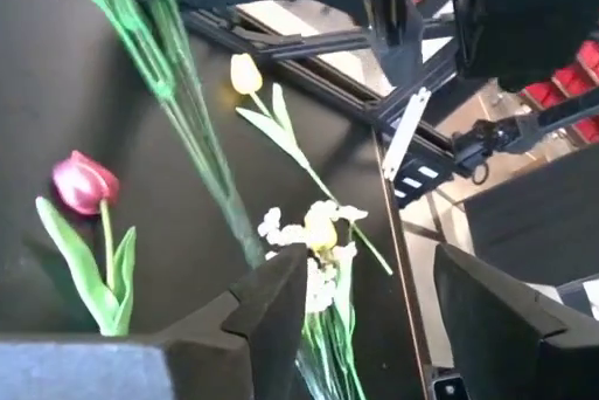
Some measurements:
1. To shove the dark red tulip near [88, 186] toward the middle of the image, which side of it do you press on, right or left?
left
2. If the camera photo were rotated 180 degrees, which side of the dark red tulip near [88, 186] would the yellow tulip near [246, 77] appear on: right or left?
left
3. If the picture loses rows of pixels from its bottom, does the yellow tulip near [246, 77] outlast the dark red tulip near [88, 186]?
yes
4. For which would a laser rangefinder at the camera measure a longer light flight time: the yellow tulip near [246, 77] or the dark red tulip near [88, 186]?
the yellow tulip
